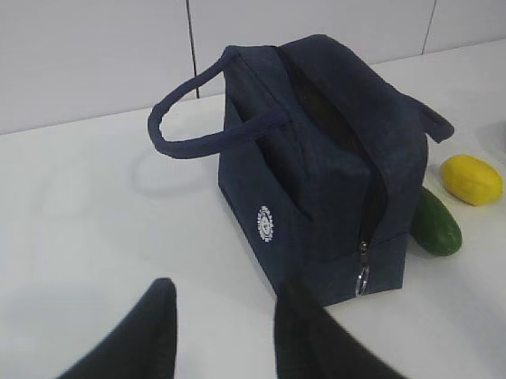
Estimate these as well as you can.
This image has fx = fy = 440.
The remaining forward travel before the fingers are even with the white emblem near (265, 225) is 11 in.
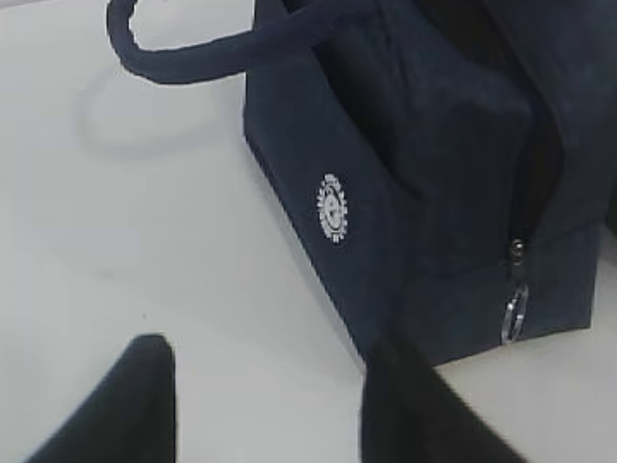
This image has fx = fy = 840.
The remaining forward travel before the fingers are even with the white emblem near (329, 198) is 12 in.
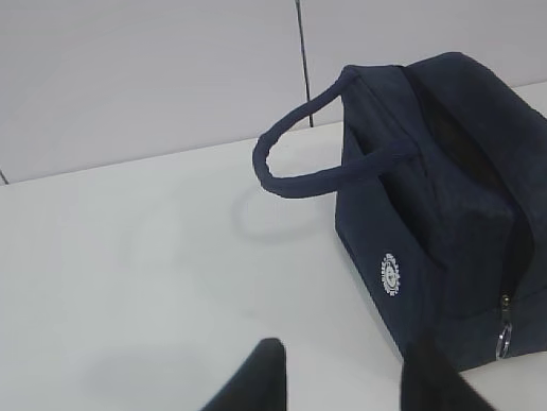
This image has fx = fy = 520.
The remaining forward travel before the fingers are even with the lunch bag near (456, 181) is 9 in.
